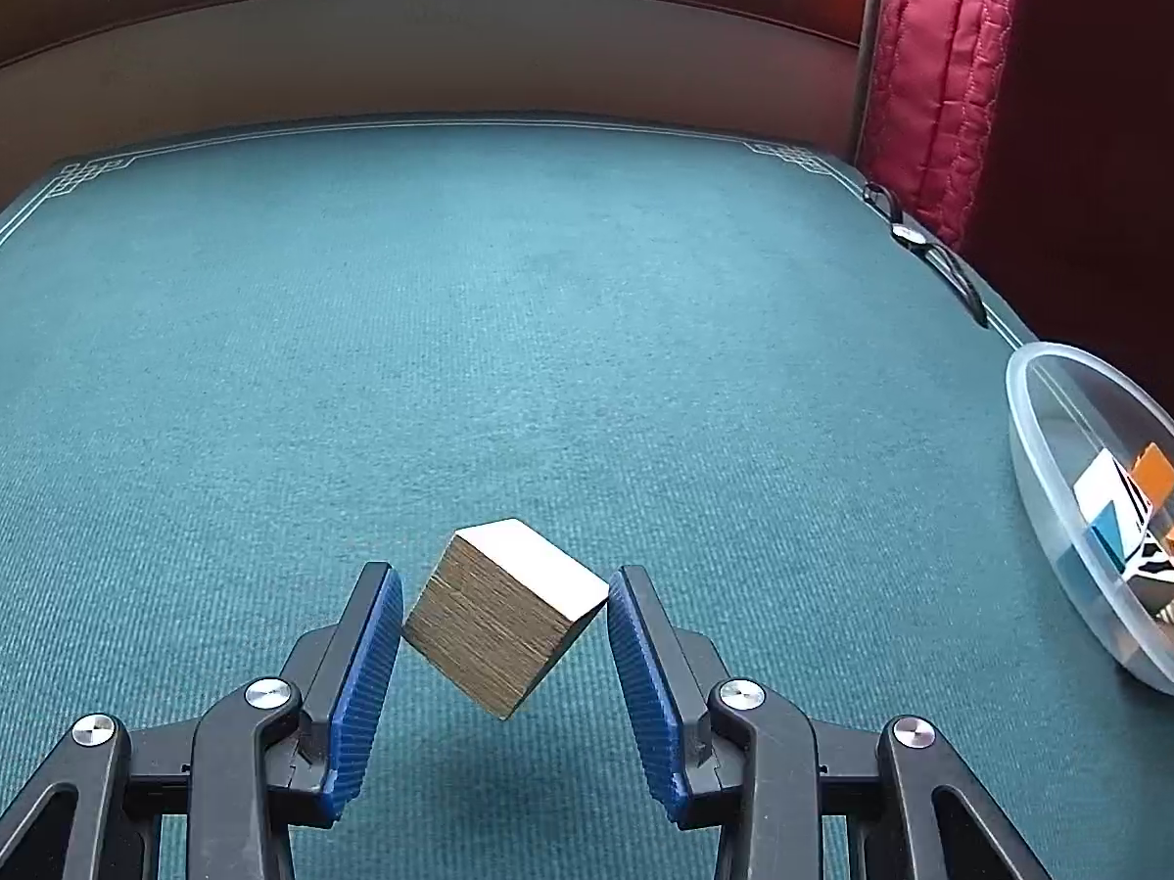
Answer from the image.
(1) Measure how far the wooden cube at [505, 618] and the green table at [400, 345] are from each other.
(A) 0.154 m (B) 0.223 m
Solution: (A) 0.154 m
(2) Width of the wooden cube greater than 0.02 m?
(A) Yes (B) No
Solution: (A) Yes
